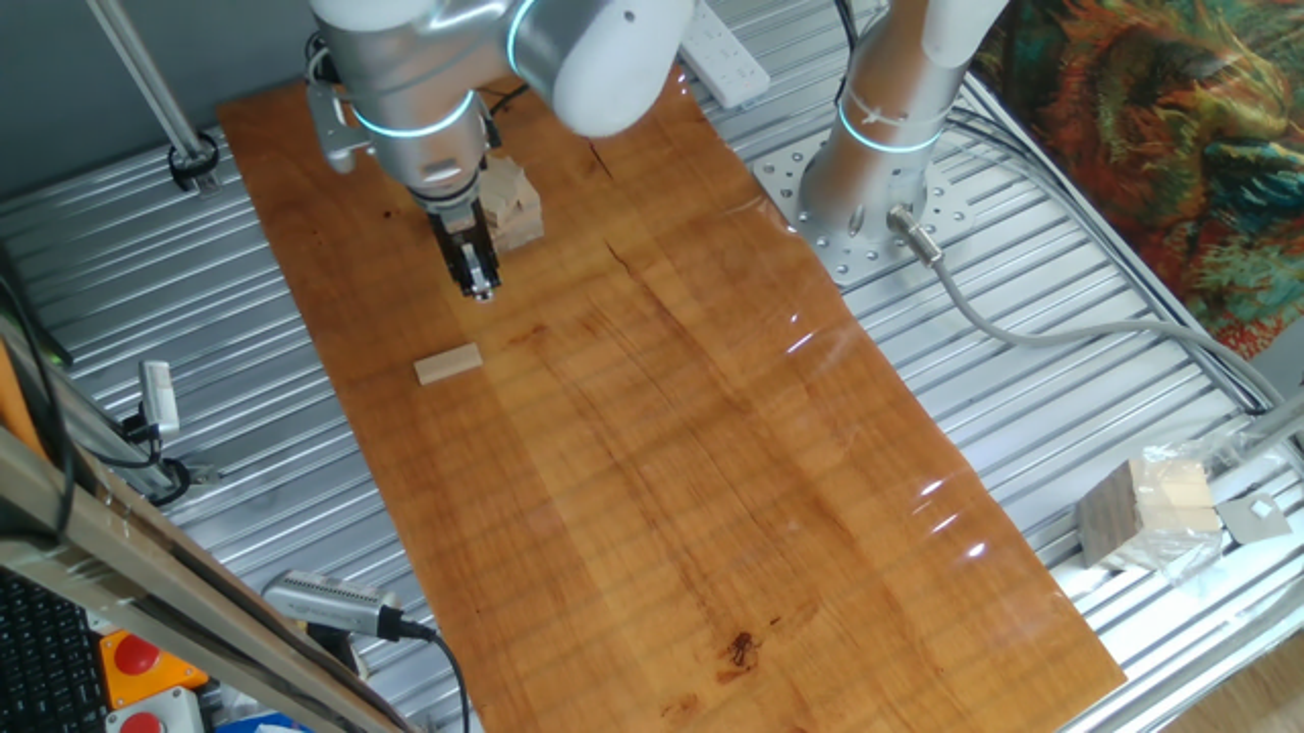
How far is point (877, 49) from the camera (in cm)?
99.1
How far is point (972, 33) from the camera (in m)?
0.93
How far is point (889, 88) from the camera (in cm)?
100.5
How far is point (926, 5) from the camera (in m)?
0.89
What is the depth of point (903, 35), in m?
0.95
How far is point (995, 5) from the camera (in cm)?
90.8
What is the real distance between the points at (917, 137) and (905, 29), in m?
0.15
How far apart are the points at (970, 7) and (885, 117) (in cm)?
17.3
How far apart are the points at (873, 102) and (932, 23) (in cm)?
13.8
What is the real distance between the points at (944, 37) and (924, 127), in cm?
14.1
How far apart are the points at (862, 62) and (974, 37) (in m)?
0.12
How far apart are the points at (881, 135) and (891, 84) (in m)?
0.07
